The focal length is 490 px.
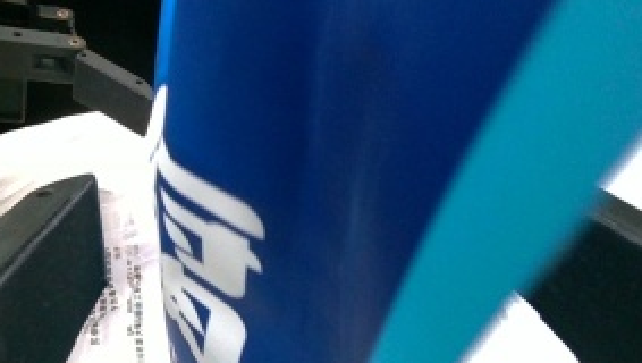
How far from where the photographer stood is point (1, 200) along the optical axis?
0.25 meters

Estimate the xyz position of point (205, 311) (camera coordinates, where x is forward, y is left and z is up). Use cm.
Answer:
(6.7, 1.6, -1.8)

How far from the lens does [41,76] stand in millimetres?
197

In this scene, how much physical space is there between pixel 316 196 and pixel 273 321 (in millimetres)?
21

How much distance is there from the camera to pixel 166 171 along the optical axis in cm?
5.7

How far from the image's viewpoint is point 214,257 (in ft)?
0.20

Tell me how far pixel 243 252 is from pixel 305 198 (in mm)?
14

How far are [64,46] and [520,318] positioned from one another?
9.12 inches

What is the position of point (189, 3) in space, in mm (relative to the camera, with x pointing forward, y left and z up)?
(47, 13, 18)

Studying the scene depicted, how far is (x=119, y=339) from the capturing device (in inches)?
8.21

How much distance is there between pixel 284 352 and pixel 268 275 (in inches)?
0.44

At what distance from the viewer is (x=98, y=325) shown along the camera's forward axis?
212 millimetres

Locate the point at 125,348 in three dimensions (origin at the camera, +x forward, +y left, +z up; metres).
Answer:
(0.206, 0.084, -0.072)

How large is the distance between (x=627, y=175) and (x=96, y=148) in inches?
13.02

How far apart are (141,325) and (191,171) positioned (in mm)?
184

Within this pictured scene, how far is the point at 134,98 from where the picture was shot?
0.20 m

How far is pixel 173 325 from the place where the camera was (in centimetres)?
6.8

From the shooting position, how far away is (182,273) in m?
0.07
